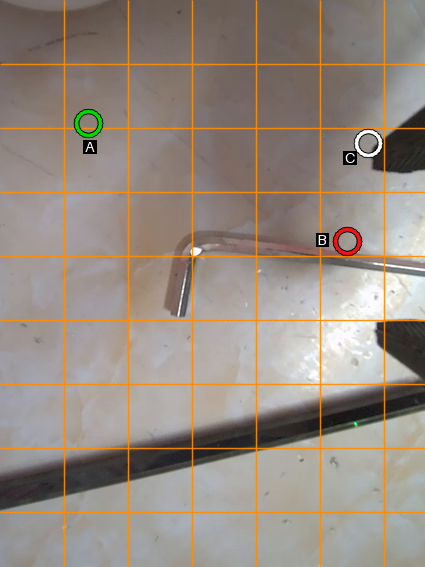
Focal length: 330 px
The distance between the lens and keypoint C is 11.9 centimeters.
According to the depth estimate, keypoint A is 11.4 centimeters from the camera.
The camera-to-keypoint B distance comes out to 12.6 centimeters.
